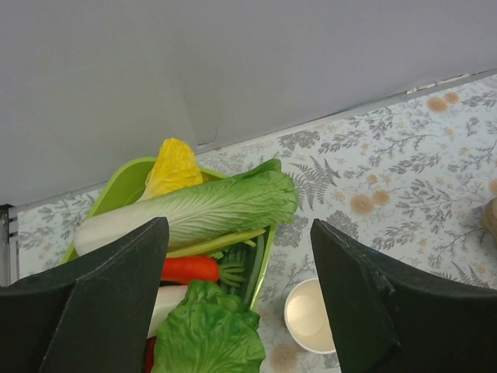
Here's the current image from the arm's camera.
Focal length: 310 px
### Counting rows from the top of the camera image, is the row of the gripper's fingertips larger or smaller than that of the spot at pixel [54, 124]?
The row number is larger for the gripper's fingertips.

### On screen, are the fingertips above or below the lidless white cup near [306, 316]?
In the image, the fingertips are above the lidless white cup near [306, 316].

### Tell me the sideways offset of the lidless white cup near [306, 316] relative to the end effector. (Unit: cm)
9.5 centimetres to the right to line up with the lidless white cup near [306, 316].

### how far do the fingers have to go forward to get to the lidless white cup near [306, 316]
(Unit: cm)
Something like 6.0 centimetres.

